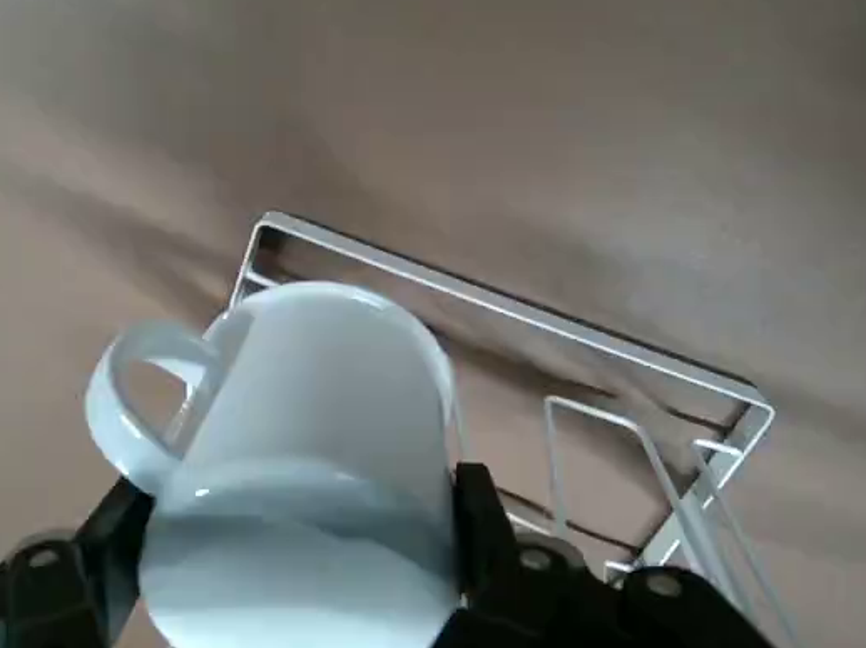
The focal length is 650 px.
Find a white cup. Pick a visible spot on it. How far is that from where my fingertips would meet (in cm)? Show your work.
Where the fingertips would meet: at (311, 485), depth ≈ 15.6 cm
White cup: at (300, 548), depth ≈ 11.7 cm
Forward = object depth − fingertip depth = 11.7 − 15.6 = -3.9 cm
Right of the fingertips ≈ 0.0 cm
Down from the fingertips ≈ -0.1 cm
Straight-line distance = √(forward² + right² + down²) = √((-3.9)² + 0.0² + (-0.1)²) = 3.9 cm
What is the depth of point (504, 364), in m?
0.287
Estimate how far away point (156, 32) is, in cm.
25.3
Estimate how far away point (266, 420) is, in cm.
12.8
